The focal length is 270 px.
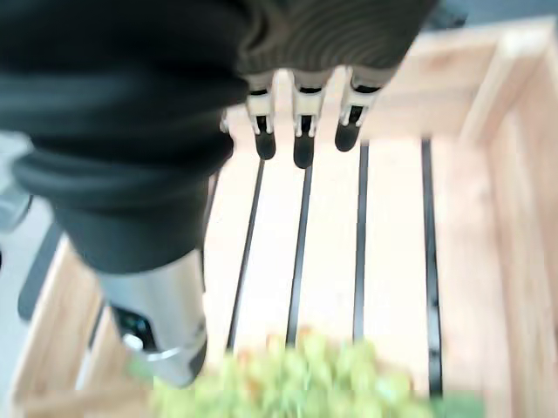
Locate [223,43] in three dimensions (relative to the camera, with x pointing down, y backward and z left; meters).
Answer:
(-0.034, -0.052, 0.008)

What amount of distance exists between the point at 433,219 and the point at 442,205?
0.019 m

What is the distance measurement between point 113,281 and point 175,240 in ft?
0.069

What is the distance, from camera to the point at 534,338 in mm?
226

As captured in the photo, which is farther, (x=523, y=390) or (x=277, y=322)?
(x=277, y=322)

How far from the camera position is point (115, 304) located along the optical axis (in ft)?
0.263

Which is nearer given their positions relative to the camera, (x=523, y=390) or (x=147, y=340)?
(x=147, y=340)

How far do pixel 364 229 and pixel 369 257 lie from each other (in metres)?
0.036

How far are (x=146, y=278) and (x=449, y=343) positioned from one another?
12.25 inches

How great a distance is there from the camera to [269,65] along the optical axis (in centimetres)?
7.1

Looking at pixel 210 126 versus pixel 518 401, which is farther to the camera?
pixel 518 401

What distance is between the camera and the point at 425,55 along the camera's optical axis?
0.271 meters

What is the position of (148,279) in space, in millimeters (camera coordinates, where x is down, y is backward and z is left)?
(16, -76, 32)

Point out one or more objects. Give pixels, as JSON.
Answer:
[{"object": "grapes", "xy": [305, 383]}]

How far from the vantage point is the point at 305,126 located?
148 millimetres

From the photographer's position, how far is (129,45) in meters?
0.044

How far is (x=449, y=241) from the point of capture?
0.311m

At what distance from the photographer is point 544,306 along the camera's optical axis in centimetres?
21.8
